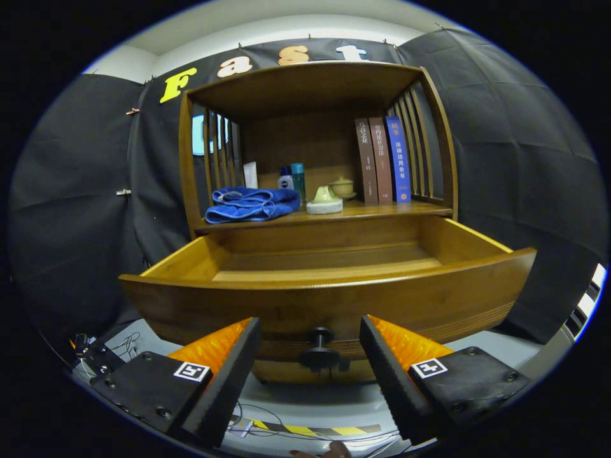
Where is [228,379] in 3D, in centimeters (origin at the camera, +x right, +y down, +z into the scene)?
(-3.5, 7.5, 6.3)

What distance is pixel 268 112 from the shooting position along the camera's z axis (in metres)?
0.581

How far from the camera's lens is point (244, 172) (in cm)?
64.0

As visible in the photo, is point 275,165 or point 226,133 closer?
point 226,133

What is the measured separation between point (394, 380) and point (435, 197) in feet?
1.535

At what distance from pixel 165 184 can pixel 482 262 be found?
4.618 feet

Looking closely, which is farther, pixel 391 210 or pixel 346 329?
pixel 391 210

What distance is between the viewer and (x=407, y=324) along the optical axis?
0.165 metres

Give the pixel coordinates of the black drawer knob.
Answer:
[319, 349]

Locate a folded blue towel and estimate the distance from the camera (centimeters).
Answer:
[251, 203], 42.6 centimeters

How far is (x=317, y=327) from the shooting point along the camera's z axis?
17.0 centimetres

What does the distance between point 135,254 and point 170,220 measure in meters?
0.412

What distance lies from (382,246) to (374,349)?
408 mm

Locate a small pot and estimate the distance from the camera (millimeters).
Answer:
[342,186], 587 millimeters

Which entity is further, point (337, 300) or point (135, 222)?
point (135, 222)

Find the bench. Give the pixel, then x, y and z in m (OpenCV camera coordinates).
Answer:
[382, 211], at (0.146, -0.040, 0.380)

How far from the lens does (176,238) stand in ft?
3.792

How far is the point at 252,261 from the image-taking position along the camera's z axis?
48.0 cm

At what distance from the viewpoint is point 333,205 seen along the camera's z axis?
1.332 ft

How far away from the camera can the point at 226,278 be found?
40.7 cm

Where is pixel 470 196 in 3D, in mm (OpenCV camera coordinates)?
(749, -183, 718)
